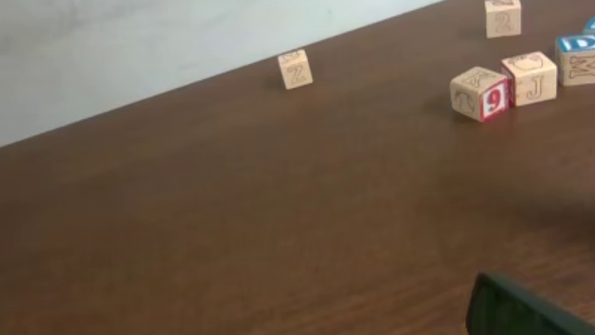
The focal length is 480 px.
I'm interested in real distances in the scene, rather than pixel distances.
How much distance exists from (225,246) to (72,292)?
0.400 ft

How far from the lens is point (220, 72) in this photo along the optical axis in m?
0.621

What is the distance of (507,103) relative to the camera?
1.315ft

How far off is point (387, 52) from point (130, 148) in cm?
29.5

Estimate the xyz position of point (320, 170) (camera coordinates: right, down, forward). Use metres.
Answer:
(0.017, 0.002, 0.395)

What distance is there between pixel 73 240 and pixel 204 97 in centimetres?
22.7

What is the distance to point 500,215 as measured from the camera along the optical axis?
1.044 feet

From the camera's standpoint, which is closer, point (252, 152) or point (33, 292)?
point (33, 292)

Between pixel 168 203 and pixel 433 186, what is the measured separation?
213 mm

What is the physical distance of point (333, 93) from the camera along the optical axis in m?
0.488

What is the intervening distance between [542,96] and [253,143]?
23.9cm

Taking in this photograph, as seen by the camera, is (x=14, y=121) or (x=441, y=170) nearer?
(x=441, y=170)

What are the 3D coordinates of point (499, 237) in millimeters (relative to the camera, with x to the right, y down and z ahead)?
(117, 40, 305)

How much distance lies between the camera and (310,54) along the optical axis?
1.876 ft

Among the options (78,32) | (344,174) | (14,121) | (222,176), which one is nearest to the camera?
(344,174)

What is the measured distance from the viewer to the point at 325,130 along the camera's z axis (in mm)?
441

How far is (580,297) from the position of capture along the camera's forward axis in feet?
0.871

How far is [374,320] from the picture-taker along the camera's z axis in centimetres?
28.0

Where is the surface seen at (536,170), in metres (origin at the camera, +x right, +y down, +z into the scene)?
(0.156, 0.001, 0.341)

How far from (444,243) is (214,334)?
0.149 metres

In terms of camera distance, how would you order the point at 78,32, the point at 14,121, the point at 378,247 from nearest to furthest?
the point at 378,247, the point at 78,32, the point at 14,121

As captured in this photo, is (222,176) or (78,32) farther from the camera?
(78,32)

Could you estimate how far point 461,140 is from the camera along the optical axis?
38.2 cm
